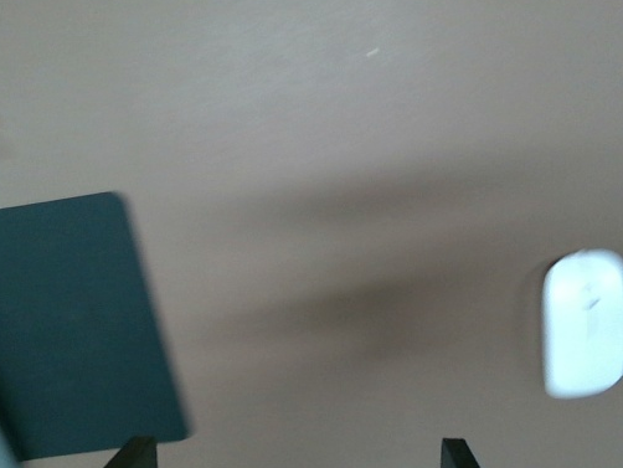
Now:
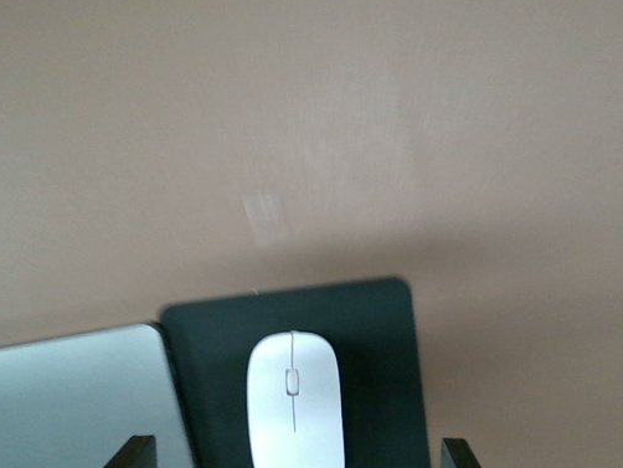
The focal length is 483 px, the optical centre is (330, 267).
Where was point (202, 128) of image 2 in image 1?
out of view
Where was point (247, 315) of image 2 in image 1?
out of view
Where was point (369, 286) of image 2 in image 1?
[88, 202]
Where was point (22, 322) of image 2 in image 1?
out of view
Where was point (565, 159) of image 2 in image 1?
[235, 86]
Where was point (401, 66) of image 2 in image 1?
[81, 3]
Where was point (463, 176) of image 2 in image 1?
[151, 104]
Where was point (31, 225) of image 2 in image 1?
out of view
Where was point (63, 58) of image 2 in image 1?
out of view
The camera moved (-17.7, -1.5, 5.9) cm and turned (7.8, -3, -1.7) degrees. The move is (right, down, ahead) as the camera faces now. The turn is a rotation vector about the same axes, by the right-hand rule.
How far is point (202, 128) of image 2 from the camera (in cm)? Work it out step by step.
Match in image 1: out of view, so can't triangulate
Estimated depth ≈ 28.4 cm
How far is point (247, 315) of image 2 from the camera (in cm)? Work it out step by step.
Match in image 1: out of view, so can't triangulate
Estimated depth ≈ 30.2 cm
